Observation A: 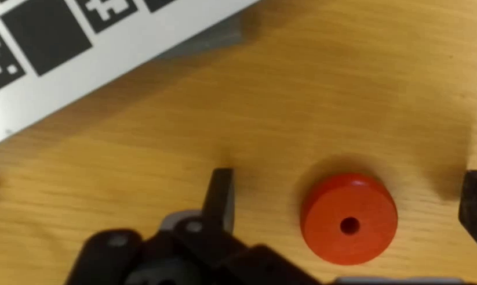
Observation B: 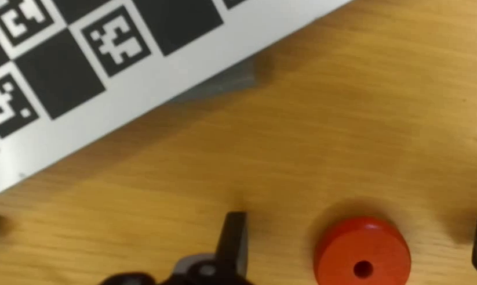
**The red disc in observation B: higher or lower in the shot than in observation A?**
lower

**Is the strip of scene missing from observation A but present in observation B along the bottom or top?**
top

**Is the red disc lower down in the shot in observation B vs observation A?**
yes

